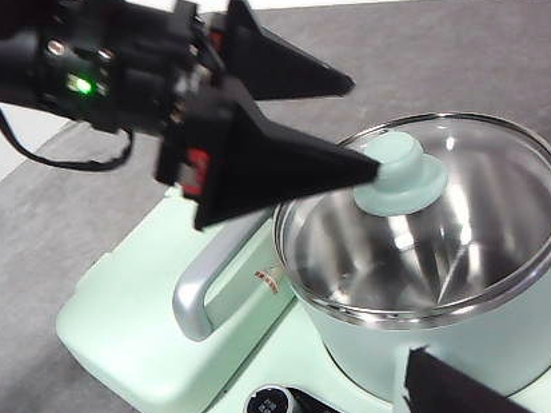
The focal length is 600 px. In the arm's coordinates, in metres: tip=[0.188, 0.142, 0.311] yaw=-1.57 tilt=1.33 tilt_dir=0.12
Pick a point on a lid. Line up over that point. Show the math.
Lid: at (466, 215)
Spot straight below the gripper: below the image
Error right in the image ≈ 0.090 m
Error up in the image ≈ 0.177 m
Image right, in the arm's axes = (cos(yaw), sin(yaw)) = (cos(-1.57), sin(-1.57)) = (0.001, -1.000)
Image up, in the arm's axes = (-sin(yaw), cos(yaw)) = (1.000, 0.001)
Move = error right × image right + error up × image up = 0.090 × (0.001, -1.000) + 0.177 × (1.000, 0.001) = (0.177, -0.090) m
Target = tip + move = (0.188, 0.142) + (0.177, -0.090) = (0.365, 0.052) m
Distance to move = √(0.177² + (-0.090)²) = 0.199 m
Lined up before the move (within 0.02 m)? 0.199 ≥ 0.02, so no
